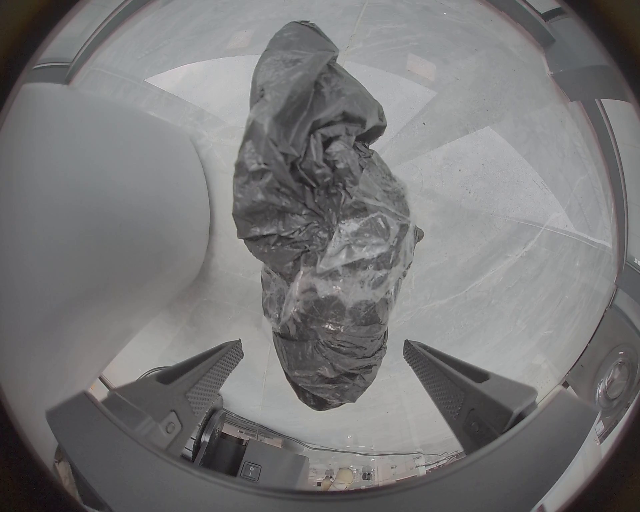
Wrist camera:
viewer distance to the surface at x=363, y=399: 9 inches.
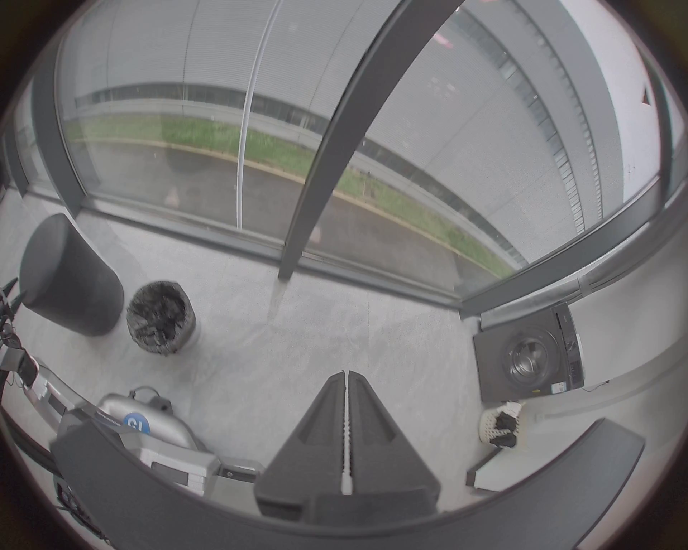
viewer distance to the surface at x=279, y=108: 16 inches.
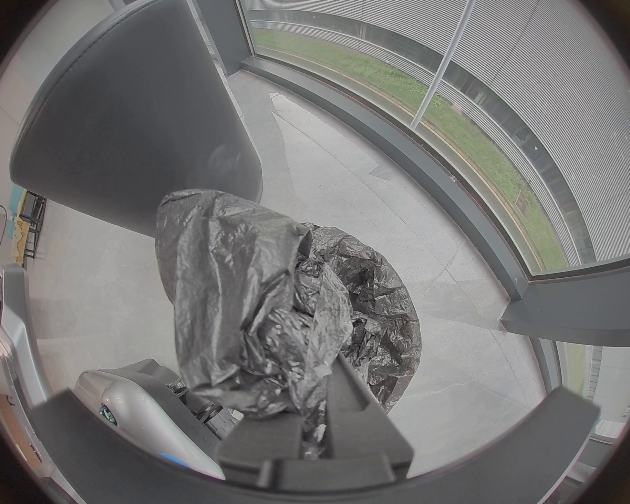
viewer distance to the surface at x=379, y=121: 16 inches.
